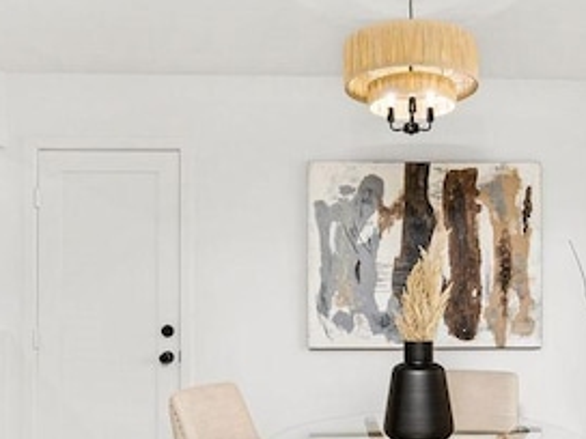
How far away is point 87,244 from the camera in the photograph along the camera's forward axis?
4086 millimetres

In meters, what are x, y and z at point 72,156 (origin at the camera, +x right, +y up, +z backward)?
(-1.17, 0.32, -4.16)

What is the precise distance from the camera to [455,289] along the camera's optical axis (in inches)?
149

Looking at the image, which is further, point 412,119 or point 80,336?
point 80,336

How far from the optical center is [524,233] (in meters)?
3.77

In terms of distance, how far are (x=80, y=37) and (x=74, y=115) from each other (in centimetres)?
65

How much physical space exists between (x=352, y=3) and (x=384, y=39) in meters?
0.73

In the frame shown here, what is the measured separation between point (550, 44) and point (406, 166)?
982 millimetres

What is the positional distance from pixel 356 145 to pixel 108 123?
136 centimetres

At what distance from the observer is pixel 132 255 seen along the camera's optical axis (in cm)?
406

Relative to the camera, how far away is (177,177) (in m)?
4.08

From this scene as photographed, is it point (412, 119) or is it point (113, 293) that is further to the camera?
point (113, 293)

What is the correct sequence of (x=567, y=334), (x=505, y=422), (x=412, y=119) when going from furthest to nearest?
(x=567, y=334), (x=505, y=422), (x=412, y=119)

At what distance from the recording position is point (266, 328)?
393cm

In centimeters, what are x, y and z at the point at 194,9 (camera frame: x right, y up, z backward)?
(-39, 88, -323)

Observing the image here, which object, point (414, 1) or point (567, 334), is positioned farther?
point (567, 334)

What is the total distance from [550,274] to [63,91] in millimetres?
2873

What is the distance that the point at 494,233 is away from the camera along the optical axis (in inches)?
149

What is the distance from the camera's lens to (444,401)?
2.43m

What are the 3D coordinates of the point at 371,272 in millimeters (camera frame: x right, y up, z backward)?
(440, -294, -3842)

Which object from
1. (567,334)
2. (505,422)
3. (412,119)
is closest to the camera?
(412,119)

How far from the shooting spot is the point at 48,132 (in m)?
4.19

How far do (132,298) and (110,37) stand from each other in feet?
4.42
